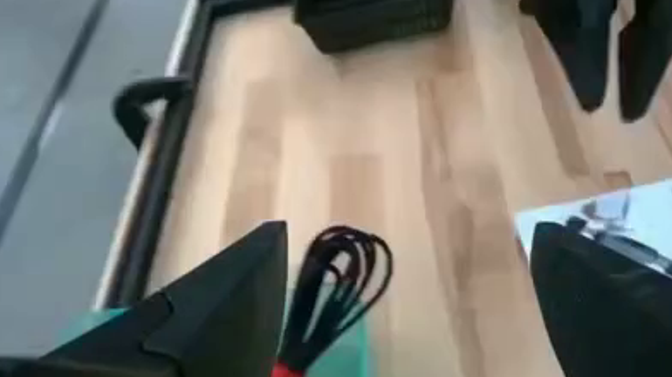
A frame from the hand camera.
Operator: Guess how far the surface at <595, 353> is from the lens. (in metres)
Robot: 0.08 m
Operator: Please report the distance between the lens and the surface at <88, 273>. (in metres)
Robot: 1.56 m
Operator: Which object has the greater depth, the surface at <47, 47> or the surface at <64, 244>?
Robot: The surface at <47, 47>
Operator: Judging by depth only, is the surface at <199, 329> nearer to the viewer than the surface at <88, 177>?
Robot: Yes
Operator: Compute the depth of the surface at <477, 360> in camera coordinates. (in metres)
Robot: 0.33 m
